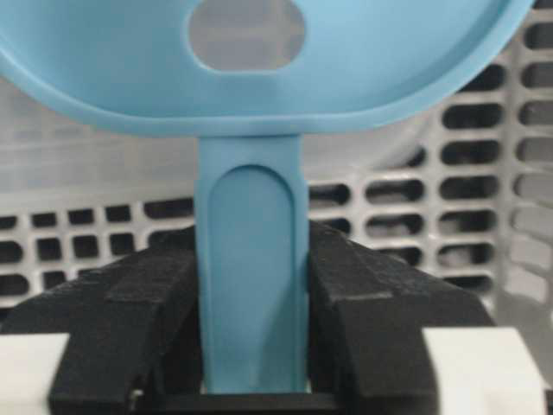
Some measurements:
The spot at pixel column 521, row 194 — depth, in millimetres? around 213 millimetres
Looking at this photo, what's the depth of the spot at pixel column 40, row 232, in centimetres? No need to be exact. around 21 centimetres
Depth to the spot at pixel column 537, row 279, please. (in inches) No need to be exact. around 8 inches
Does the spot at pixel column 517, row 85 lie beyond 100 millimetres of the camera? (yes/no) yes
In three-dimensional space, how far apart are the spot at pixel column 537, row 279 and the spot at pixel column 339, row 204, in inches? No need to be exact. around 3 inches
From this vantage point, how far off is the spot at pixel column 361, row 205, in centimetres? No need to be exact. around 21 centimetres
